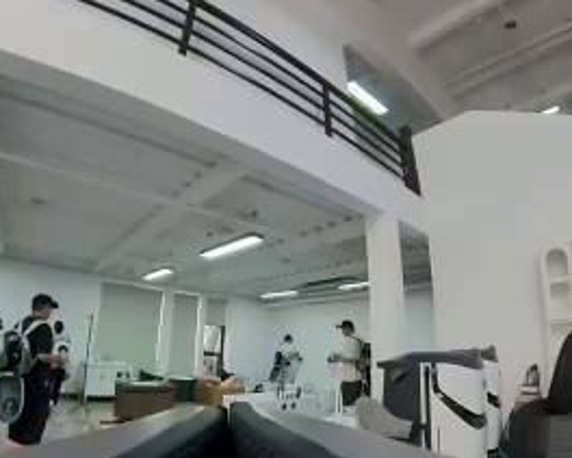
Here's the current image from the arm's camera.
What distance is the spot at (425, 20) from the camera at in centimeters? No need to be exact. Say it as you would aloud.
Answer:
five hundred forty-five centimetres
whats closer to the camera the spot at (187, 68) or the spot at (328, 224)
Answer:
the spot at (187, 68)
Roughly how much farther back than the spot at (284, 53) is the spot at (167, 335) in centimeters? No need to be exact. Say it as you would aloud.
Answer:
three hundred thirty-three centimetres
